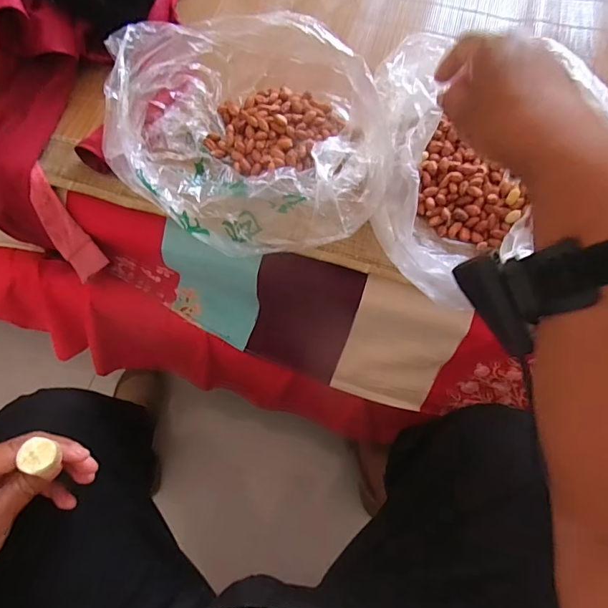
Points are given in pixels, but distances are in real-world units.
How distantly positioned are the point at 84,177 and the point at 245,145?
0.172m

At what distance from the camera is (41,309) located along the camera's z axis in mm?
579

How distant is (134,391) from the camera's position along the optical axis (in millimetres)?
788

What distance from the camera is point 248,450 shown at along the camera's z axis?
1.067 meters

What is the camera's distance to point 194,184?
1.301 ft

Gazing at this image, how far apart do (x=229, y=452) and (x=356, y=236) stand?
0.808m

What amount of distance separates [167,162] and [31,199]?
0.518ft

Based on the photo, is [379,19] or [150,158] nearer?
[150,158]

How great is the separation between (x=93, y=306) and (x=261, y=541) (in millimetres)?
783

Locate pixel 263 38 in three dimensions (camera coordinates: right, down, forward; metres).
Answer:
(-0.040, -0.258, 0.416)

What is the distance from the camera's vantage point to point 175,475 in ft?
3.284

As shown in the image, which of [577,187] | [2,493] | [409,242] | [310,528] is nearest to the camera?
[577,187]

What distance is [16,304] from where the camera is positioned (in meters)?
0.587

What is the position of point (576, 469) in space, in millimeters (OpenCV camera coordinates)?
(156, 95, 243)

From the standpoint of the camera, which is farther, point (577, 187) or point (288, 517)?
point (288, 517)

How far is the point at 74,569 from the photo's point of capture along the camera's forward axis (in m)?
0.372

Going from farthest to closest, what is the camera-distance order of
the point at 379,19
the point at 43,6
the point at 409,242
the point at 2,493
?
the point at 379,19
the point at 43,6
the point at 409,242
the point at 2,493

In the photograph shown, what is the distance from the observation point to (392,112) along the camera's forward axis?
1.472ft

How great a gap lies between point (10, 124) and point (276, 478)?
924mm

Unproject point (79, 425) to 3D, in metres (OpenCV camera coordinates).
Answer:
(-0.217, 0.117, 0.399)

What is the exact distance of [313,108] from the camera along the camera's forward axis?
47.6 centimetres

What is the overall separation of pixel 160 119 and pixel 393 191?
0.863ft

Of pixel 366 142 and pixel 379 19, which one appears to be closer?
pixel 366 142
